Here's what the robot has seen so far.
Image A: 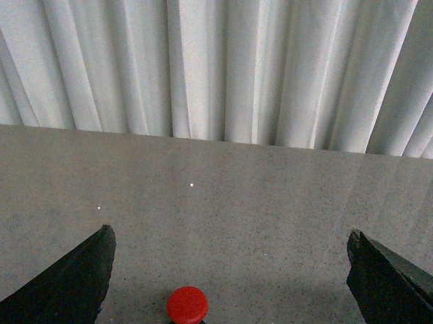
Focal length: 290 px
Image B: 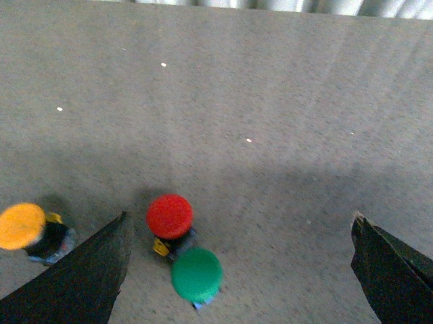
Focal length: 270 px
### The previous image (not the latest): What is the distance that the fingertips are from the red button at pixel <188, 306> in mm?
190

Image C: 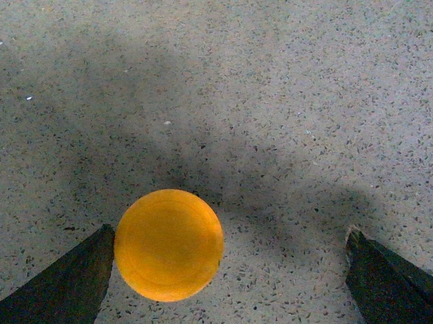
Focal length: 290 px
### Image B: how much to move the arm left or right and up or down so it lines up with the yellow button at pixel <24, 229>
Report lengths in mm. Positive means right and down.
-157, 77

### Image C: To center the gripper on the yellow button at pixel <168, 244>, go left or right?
left

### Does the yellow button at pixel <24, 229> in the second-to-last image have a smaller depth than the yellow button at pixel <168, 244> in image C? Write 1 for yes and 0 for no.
0

